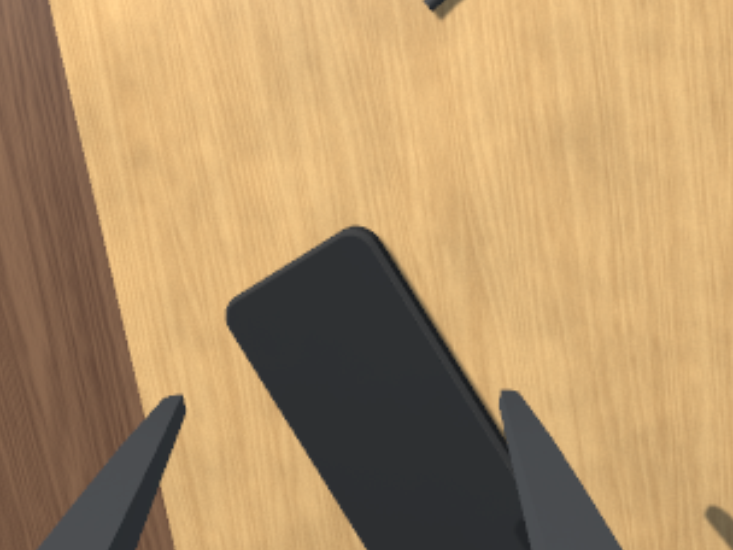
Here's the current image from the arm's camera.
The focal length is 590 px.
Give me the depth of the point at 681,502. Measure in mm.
~203 mm

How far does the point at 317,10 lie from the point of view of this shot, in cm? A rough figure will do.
~19 cm

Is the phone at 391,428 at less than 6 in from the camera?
nope

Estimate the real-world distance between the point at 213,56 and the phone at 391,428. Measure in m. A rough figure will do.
~0.15 m

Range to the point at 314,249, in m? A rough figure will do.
~0.21 m

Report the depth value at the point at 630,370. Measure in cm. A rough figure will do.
~19 cm

